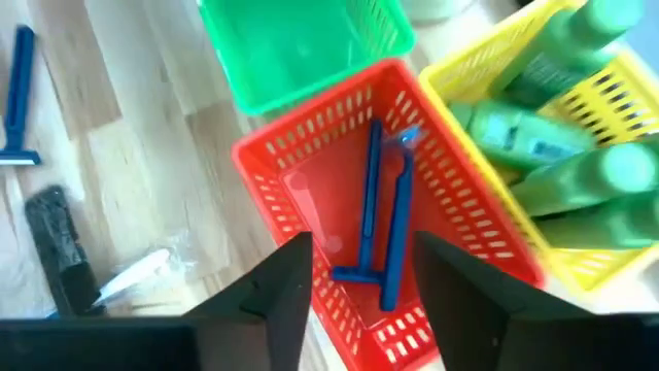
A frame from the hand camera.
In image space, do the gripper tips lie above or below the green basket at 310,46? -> Below
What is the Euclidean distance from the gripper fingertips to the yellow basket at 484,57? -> 16.9 centimeters
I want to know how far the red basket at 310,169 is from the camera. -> 24.1 centimeters
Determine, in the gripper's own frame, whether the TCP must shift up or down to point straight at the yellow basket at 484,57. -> Up
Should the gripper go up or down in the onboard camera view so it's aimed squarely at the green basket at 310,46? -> Up
